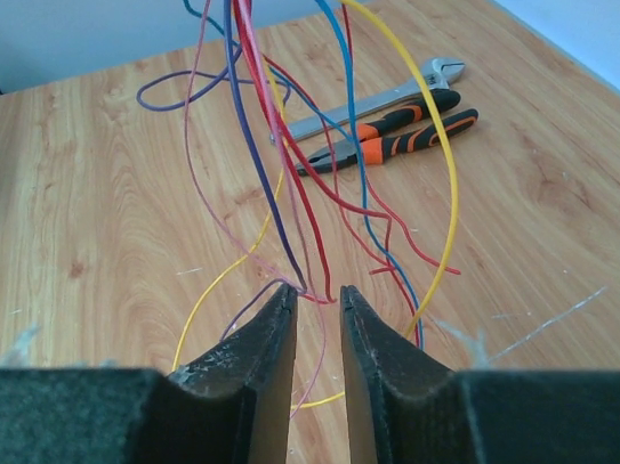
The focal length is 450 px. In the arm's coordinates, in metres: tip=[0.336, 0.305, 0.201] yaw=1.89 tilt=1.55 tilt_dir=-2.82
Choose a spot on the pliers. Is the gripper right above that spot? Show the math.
Pliers: at (378, 147)
Going straight down, the gripper lands at: (326, 442)
Offset right in the image ≈ 0.054 m
Offset up in the image ≈ 0.265 m
Image right, in the arm's axes = (cos(yaw), sin(yaw)) = (cos(1.89), sin(1.89)) = (-0.314, 0.949)
Image up, in the arm's axes = (-sin(yaw), cos(yaw)) = (-0.949, -0.314)
Move = offset right × image right + offset up × image up = 0.054 × (-0.314, 0.949) + 0.265 × (-0.949, -0.314) = (-0.268, -0.032) m
Goal = tip + move = (0.336, 0.305) + (-0.268, -0.032) = (0.068, 0.273) m
Length of the move = √((-0.268)² + (-0.032)²) = 0.270 m
Lined up (within 0.02 m)? 0.270 ≥ 0.02, so no
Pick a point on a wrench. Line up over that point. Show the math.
Wrench: at (440, 71)
Going straight down, the gripper lands at: (326, 442)
Offset right in the image ≈ 0.136 m
Offset up in the image ≈ 0.398 m
Image right, in the arm's axes = (cos(yaw), sin(yaw)) = (cos(1.89), sin(1.89)) = (-0.314, 0.949)
Image up, in the arm's axes = (-sin(yaw), cos(yaw)) = (-0.949, -0.314)
Move = offset right × image right + offset up × image up = 0.136 × (-0.314, 0.949) + 0.398 × (-0.949, -0.314) = (-0.420, 0.004) m
Goal = tip + move = (0.336, 0.305) + (-0.420, 0.004) = (-0.084, 0.309) m
Length of the move = √((-0.420)² + 0.004²) = 0.420 m
Lined up before moving (within 0.02 m)? 0.420 ≥ 0.02, so no
